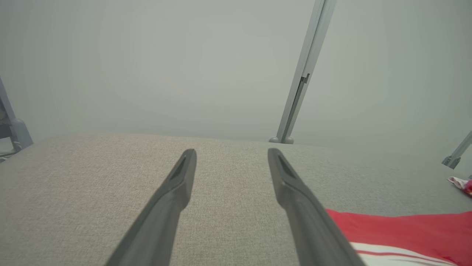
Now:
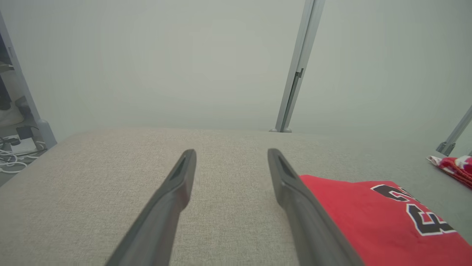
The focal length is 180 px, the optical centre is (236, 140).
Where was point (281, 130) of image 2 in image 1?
[283, 139]
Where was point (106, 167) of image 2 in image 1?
[67, 188]
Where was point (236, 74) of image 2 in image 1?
[236, 76]
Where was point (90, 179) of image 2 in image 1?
[43, 205]
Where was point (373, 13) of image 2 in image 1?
[386, 18]
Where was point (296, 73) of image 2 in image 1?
[302, 78]
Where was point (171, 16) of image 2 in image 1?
[166, 8]
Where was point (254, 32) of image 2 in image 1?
[258, 31]
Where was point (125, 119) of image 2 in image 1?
[110, 121]
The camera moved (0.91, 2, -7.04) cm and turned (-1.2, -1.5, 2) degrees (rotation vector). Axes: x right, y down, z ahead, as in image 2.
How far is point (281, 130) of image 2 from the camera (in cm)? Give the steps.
In image 1: (283, 139)
Lens distortion: small
Without the rotation = (283, 139) rotated by (1.2, 1.5, -2) degrees = (288, 133)
Disparity in x = 288 - 281 = 7 px, too small to triangulate
Estimated depth ≈ 86.5 cm
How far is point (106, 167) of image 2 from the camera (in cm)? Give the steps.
In image 1: (67, 188)
Lens distortion: too large to triangulate
Estimated depth ≈ 31.1 cm
